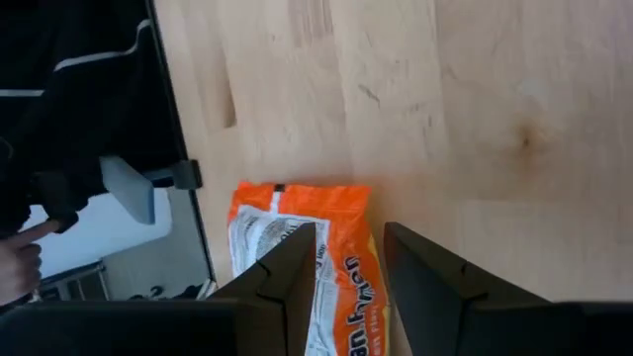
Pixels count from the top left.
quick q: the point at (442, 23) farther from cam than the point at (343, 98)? no
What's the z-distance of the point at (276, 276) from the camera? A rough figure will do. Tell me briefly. Roughly 7 cm from the viewpoint.
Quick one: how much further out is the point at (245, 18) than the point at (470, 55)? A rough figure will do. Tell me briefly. 8 cm more distance.
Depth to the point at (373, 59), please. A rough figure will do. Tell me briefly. 13 cm from the camera.
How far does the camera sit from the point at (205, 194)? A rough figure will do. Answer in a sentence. The point at (205, 194) sits about 28 cm away.
